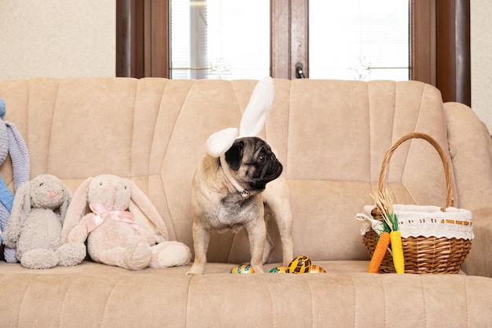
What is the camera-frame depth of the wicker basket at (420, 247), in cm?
154.1
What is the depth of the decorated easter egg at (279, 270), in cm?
160.6
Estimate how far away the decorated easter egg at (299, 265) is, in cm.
155.0
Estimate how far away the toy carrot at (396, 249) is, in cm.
152.1
